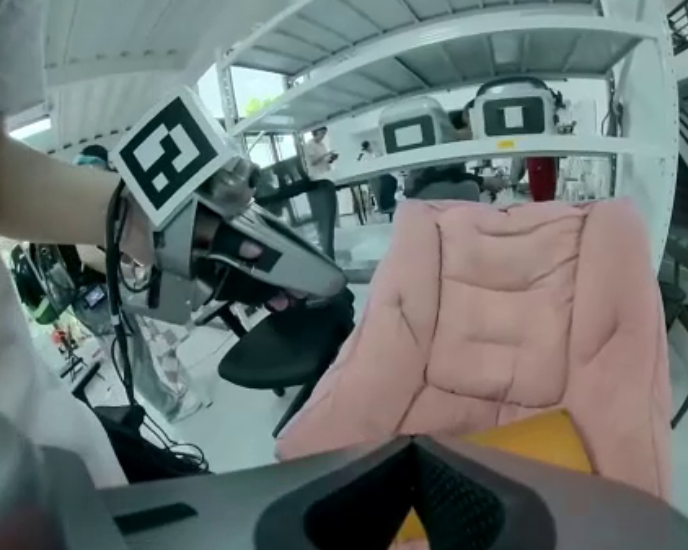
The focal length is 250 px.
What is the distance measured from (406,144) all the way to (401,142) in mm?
23

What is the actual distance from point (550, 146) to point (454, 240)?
49.1cm

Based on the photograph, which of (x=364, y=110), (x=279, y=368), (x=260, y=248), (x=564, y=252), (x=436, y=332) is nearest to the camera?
(x=260, y=248)

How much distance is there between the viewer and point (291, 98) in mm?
1065

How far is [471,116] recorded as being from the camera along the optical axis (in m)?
0.838

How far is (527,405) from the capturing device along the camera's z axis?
1.324ft

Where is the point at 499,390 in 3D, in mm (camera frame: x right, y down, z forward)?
(365, 275, 466)

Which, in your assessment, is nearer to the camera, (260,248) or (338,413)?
(260,248)

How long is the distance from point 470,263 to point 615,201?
392mm

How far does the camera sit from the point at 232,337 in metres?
2.259

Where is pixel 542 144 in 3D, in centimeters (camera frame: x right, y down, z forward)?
(59.8, -45.4, 59.6)

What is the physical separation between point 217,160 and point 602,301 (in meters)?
0.614

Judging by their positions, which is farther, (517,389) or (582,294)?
(517,389)

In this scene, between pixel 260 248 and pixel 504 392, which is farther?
pixel 504 392

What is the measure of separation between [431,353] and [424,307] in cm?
12.4

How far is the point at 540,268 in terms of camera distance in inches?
17.99

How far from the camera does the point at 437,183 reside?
63.21 inches

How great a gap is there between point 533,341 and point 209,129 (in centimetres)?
65.0

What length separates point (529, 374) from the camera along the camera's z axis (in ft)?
1.404

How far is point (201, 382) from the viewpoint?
66.30 inches

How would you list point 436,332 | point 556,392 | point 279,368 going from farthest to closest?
point 279,368, point 436,332, point 556,392

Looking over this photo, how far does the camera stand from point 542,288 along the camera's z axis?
45.9 centimetres

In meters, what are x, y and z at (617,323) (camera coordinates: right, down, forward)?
(0.494, 0.072, 0.271)
